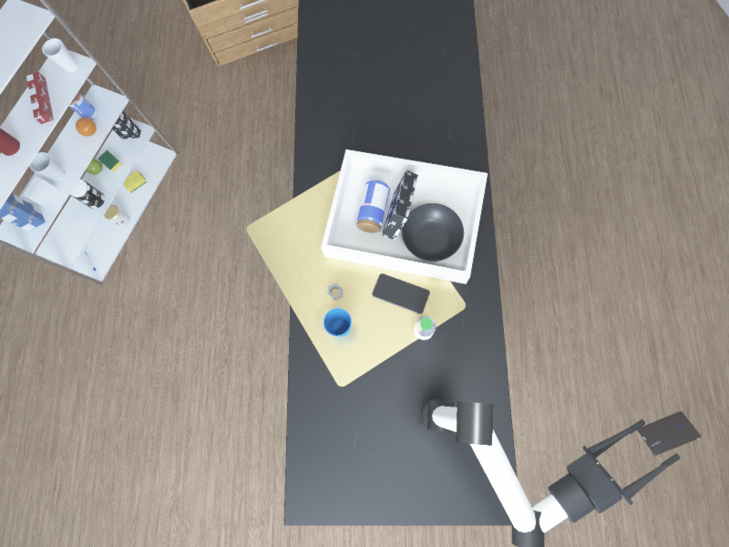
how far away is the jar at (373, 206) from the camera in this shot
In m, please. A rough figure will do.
1.3 metres
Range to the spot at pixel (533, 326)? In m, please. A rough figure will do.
2.1 metres
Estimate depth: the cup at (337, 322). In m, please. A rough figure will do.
1.3 metres
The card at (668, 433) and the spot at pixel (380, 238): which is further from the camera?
the spot at pixel (380, 238)
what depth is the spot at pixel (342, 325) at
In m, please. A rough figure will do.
1.3 metres
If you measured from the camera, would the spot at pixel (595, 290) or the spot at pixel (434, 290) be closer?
the spot at pixel (434, 290)
